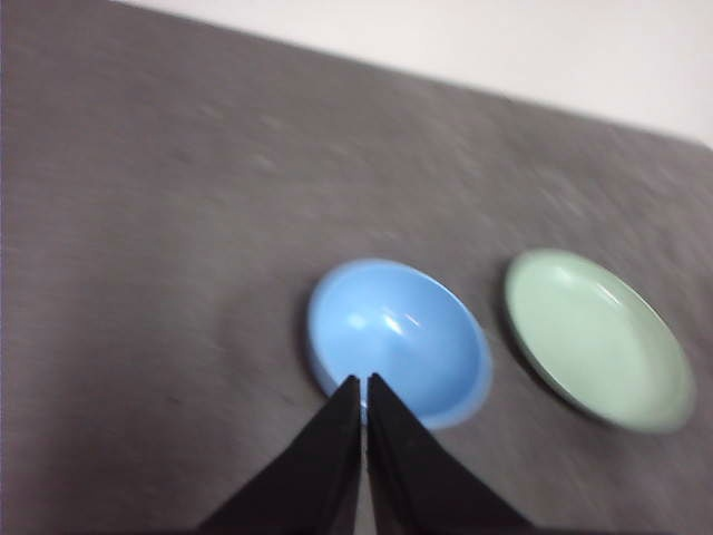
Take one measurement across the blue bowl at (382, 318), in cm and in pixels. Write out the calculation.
Real span ≈ 13.9 cm
Edge pixels: (308, 314), (490, 368)
Apparent span = √((490 - 308)² + (368 - 314)²) = 190 px
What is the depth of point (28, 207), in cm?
37.7
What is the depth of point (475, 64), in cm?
78.5
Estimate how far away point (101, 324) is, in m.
0.340
